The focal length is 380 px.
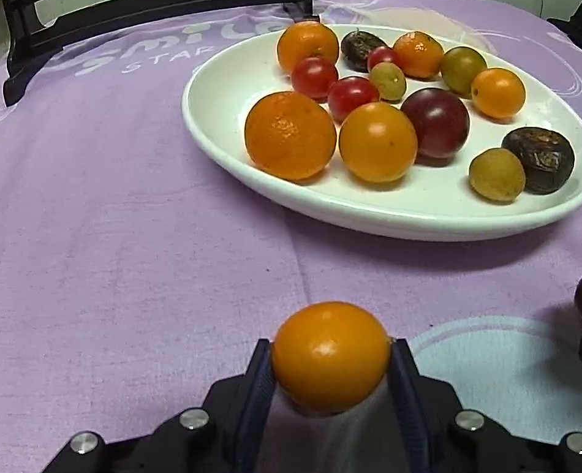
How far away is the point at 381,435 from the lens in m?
0.107

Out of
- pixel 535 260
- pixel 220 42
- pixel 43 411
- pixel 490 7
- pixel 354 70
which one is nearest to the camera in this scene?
pixel 43 411

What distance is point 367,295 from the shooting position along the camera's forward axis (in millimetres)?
143

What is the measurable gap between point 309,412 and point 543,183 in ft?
0.510

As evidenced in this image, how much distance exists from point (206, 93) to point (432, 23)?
291 mm

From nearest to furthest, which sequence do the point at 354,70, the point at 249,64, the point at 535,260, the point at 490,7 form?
the point at 535,260
the point at 249,64
the point at 354,70
the point at 490,7

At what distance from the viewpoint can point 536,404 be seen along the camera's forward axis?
0.107 metres

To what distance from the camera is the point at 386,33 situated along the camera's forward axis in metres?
0.286

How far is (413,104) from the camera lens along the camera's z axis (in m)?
0.174

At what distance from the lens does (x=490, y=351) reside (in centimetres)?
12.4

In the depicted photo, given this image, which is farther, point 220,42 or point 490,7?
point 490,7

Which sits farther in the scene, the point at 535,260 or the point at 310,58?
the point at 310,58

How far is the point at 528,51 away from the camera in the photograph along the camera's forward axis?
1.058ft

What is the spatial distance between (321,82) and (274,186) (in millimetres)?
121

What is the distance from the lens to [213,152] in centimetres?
15.0

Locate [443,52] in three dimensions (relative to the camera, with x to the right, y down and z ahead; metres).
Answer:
(0.116, -0.147, 0.255)

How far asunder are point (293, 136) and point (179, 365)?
10.2cm

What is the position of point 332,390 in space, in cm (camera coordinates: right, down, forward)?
(1.1, 4.3, 9.8)

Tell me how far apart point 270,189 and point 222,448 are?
9.0cm

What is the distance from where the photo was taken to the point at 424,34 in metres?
0.255

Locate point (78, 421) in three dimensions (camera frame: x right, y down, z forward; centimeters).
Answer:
(-7.9, 6.5, 10.8)
